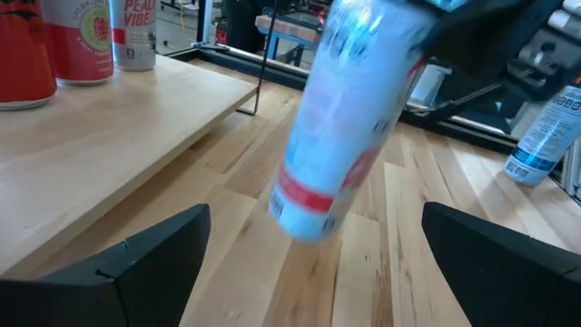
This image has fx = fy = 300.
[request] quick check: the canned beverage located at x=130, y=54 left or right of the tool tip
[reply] left
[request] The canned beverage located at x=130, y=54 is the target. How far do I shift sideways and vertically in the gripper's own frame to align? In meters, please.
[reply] left: 0.206 meters, up: 0.062 meters
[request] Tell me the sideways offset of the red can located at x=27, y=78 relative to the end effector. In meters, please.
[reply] left: 0.220 meters
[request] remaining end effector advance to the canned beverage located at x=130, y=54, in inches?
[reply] 10.9 inches
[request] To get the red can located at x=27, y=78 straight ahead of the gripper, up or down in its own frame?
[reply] up
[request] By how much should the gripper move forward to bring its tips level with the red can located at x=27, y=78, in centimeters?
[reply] 14.3 centimeters
